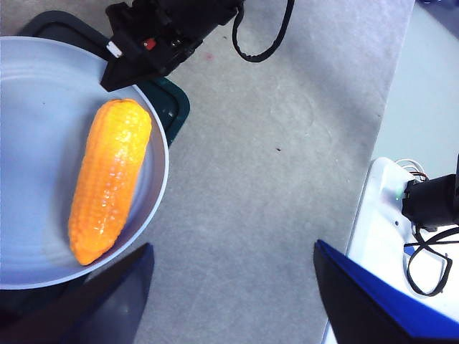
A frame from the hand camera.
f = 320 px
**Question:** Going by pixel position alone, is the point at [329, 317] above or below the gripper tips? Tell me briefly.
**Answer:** The point at [329, 317] appears below the gripper tips in the photo.

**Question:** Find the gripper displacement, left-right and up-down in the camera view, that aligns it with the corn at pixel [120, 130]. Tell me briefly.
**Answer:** 9.2 centimetres to the left and 1.1 centimetres up.

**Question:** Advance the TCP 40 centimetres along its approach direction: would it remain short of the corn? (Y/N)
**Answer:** N

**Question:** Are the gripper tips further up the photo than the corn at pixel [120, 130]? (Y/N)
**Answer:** N.

